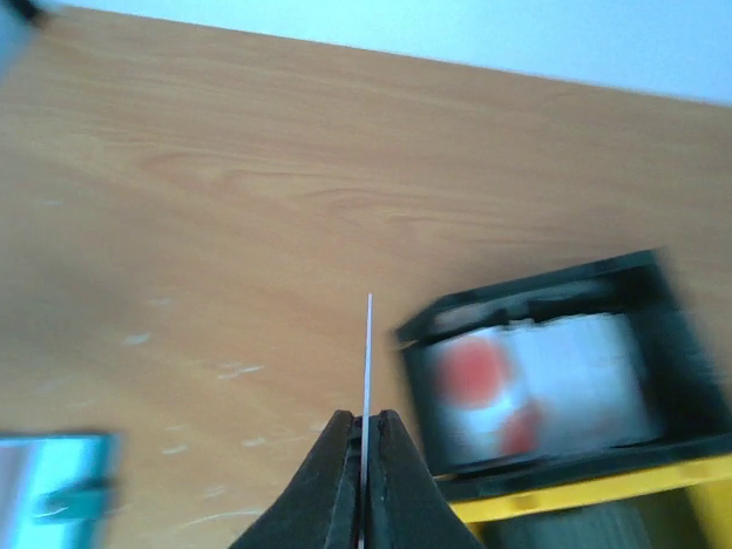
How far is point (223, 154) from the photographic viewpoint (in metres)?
0.482

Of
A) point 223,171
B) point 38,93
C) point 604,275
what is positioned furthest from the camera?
point 38,93

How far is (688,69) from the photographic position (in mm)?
391

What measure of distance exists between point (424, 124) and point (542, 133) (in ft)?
0.361

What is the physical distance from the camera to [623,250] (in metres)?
0.364

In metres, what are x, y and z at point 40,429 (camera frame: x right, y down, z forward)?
(-0.288, 0.137, 0.400)

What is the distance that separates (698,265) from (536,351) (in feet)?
0.496

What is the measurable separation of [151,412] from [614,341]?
367 mm

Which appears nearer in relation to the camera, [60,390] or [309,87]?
[60,390]

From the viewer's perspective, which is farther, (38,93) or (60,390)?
(38,93)

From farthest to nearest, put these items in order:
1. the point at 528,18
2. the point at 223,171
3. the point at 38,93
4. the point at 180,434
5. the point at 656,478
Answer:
1. the point at 38,93
2. the point at 223,171
3. the point at 528,18
4. the point at 180,434
5. the point at 656,478

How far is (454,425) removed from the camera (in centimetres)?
31.4

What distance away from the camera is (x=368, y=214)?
0.421 m

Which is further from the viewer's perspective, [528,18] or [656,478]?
[528,18]

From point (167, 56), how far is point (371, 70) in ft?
0.883

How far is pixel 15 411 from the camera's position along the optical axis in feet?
1.353

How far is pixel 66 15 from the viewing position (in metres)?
0.641

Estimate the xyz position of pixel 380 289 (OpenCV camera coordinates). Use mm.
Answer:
(12, 12, 391)

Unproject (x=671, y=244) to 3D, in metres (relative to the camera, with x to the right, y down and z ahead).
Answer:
(0.240, -0.024, 0.359)

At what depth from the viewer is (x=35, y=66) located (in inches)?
23.92

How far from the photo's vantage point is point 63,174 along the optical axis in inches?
20.36

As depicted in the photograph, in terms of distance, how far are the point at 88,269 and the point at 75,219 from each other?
0.067 meters

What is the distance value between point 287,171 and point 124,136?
0.217 m
